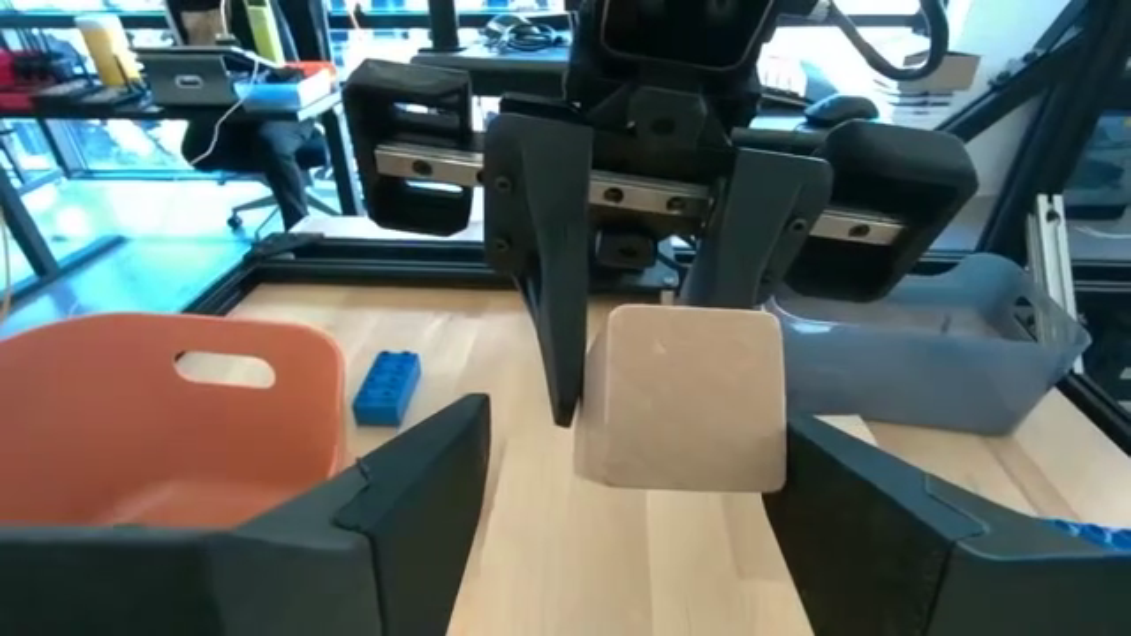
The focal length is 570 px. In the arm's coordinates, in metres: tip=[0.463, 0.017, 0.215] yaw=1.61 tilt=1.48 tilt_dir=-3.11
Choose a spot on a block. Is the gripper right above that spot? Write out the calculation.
Block: at (382, 398)
Where the gripper would land: (623, 422)
Gap right in the picture ~ -0.141 m
Gap up in the picture ~ 0.249 m
Picture right, in the arm's axes = (cos(yaw), sin(yaw)) = (cos(1.61), sin(1.61)) = (-0.039, 0.999)
Picture up, in the arm's axes = (-sin(yaw), cos(yaw)) = (-0.999, -0.039)
Move = gap right * picture right + gap up * picture up = -0.141 * (-0.039, 0.999) + 0.249 * (-0.999, -0.039) = (-0.243, -0.151) m
Goal = tip + move = (0.463, 0.017) + (-0.243, -0.151) = (0.220, -0.134) m
Distance to move = sqrt((-0.243)**2 + (-0.151)**2) = 0.286 m
Lined up (within 0.02 m)? 0.286 >= 0.02, so no
